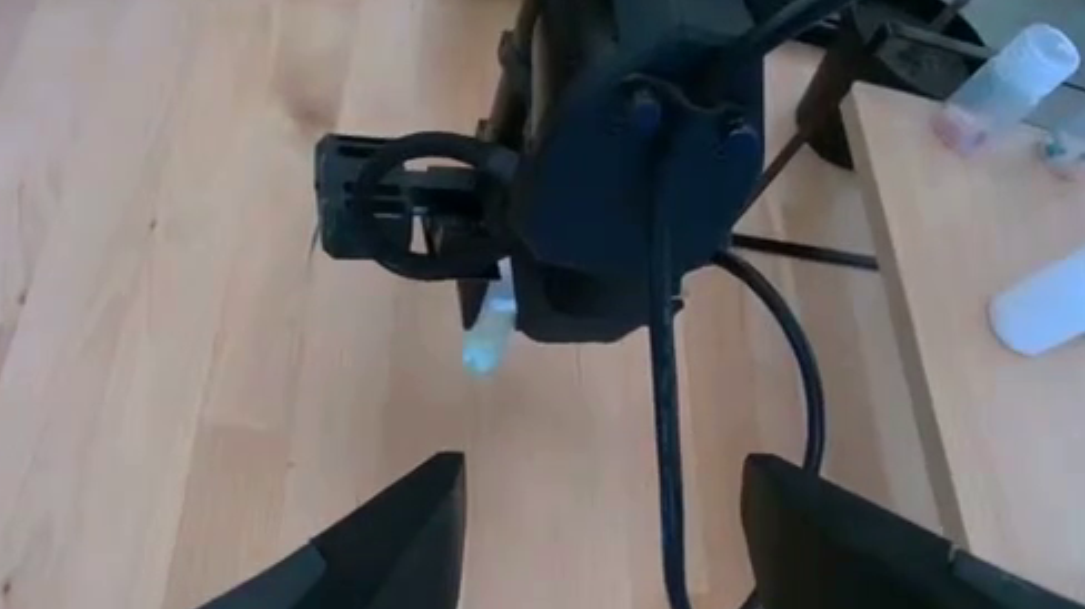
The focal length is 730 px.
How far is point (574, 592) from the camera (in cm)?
38.8
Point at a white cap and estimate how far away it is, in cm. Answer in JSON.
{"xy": [1034, 63], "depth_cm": 35.6}
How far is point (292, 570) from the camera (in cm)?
7.0
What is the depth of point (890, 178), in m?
0.38
